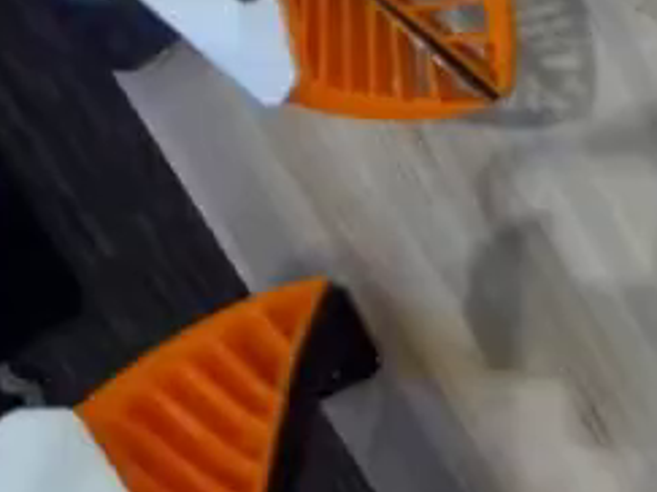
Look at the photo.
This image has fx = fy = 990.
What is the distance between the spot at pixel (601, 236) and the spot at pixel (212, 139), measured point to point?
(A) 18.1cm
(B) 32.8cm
(A) 18.1cm
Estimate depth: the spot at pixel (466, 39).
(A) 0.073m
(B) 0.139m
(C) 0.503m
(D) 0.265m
(D) 0.265m
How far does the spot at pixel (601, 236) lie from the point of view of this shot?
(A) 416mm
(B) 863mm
(A) 416mm
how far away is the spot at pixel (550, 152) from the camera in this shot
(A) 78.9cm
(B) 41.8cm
(B) 41.8cm
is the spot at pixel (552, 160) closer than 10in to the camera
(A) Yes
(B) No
(B) No
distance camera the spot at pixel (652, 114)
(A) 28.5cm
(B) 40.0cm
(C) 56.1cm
(B) 40.0cm
